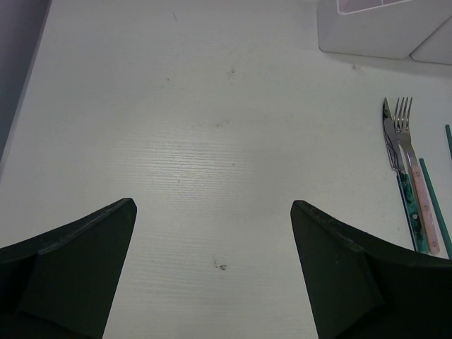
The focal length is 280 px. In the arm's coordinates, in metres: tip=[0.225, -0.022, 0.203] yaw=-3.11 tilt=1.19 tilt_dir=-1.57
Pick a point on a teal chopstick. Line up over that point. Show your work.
Teal chopstick: at (441, 224)
Going straight down, the gripper lands at: (207, 236)
Error right in the image ≈ 0.304 m
Error up in the image ≈ 0.017 m
Image right, in the arm's axes = (cos(yaw), sin(yaw)) = (cos(-3.11), sin(-3.11)) = (-1.000, -0.032)
Image up, in the arm's axes = (-sin(yaw), cos(yaw)) = (0.032, -1.000)
Move = error right * image right + error up * image up = 0.304 * (-1.000, -0.032) + 0.017 * (0.032, -1.000) = (-0.303, -0.027) m
New position = tip + move = (0.225, -0.022) + (-0.303, -0.027) = (-0.078, -0.049) m
Distance to move = sqrt((-0.303)^2 + (-0.027)^2) = 0.304 m
Already lined up (within 0.02 m)? 0.304 >= 0.02, so no
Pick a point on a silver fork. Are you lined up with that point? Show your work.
Silver fork: at (404, 109)
Going straight down, the gripper lands at: (207, 236)
Error right in the image ≈ 0.285 m
Error up in the image ≈ 0.183 m
Image right, in the arm's axes = (cos(yaw), sin(yaw)) = (cos(-3.11), sin(-3.11)) = (-1.000, -0.032)
Image up, in the arm's axes = (-sin(yaw), cos(yaw)) = (0.032, -1.000)
Move = error right * image right + error up * image up = 0.285 * (-1.000, -0.032) + 0.183 * (0.032, -1.000) = (-0.279, -0.192) m
New position = tip + move = (0.225, -0.022) + (-0.279, -0.192) = (-0.054, -0.214) m
Distance to move = sqrt((-0.279)^2 + (-0.192)^2) = 0.339 m
Lined up (within 0.02 m)? 0.339 >= 0.02, so no
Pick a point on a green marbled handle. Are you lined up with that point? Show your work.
Green marbled handle: at (418, 233)
Going straight down, the gripper lands at: (207, 236)
Error right in the image ≈ 0.266 m
Error up in the image ≈ 0.005 m
Image right, in the arm's axes = (cos(yaw), sin(yaw)) = (cos(-3.11), sin(-3.11)) = (-1.000, -0.032)
Image up, in the arm's axes = (-sin(yaw), cos(yaw)) = (0.032, -1.000)
Move = error right * image right + error up * image up = 0.266 * (-1.000, -0.032) + 0.005 * (0.032, -1.000) = (-0.266, -0.014) m
New position = tip + move = (0.225, -0.022) + (-0.266, -0.014) = (-0.041, -0.036) m
Distance to move = sqrt((-0.266)^2 + (-0.014)^2) = 0.266 m
Lined up (within 0.02 m)? 0.266 >= 0.02, so no
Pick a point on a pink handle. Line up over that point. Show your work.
Pink handle: at (424, 205)
Going straight down, the gripper lands at: (207, 236)
Error right in the image ≈ 0.279 m
Error up in the image ≈ 0.040 m
Image right, in the arm's axes = (cos(yaw), sin(yaw)) = (cos(-3.11), sin(-3.11)) = (-1.000, -0.032)
Image up, in the arm's axes = (-sin(yaw), cos(yaw)) = (0.032, -1.000)
Move = error right * image right + error up * image up = 0.279 * (-1.000, -0.032) + 0.040 * (0.032, -1.000) = (-0.278, -0.049) m
New position = tip + move = (0.225, -0.022) + (-0.278, -0.049) = (-0.053, -0.071) m
Distance to move = sqrt((-0.278)^2 + (-0.049)^2) = 0.282 m
Already lined up (within 0.02 m)? 0.282 >= 0.02, so no
